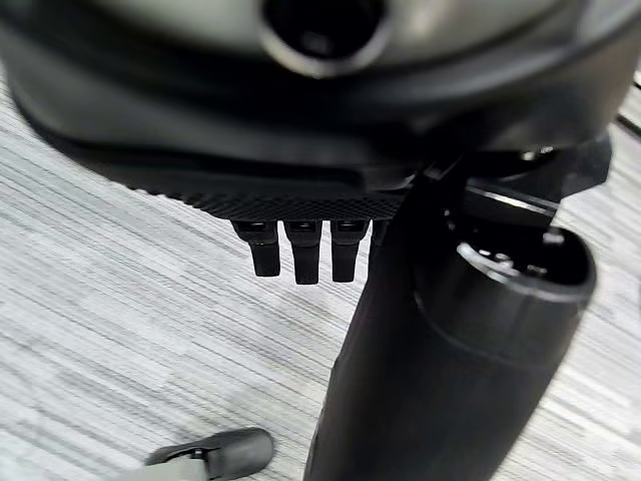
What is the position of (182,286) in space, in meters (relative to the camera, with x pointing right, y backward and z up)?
(-0.293, -0.586, -0.065)

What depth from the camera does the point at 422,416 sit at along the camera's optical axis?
2.77 inches

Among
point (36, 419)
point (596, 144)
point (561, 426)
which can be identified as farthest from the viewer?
point (561, 426)

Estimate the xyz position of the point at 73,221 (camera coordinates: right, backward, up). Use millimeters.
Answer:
(-500, -580, 58)

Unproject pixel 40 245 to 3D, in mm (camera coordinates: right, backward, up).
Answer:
(-546, -560, 13)

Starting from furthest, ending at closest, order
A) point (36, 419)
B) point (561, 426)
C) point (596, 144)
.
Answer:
point (561, 426) → point (36, 419) → point (596, 144)

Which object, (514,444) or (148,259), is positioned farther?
(148,259)

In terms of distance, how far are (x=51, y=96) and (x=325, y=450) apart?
0.114 metres

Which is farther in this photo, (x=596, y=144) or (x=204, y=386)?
(x=204, y=386)

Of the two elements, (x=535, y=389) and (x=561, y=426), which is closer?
(x=535, y=389)

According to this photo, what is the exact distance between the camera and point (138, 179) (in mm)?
65

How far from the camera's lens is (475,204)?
0.205 feet

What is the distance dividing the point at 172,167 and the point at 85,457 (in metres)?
0.661

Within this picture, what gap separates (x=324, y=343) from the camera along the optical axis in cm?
60.6

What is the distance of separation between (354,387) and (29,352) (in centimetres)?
68.7

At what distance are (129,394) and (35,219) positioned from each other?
375 mm

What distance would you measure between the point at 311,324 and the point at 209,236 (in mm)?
273

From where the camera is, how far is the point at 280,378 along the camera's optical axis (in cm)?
57.5

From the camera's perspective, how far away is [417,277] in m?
0.063

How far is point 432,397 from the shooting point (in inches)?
2.67

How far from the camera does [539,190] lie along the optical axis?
0.064 m

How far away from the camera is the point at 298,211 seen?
0.304 ft

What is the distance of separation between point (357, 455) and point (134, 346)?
593 mm
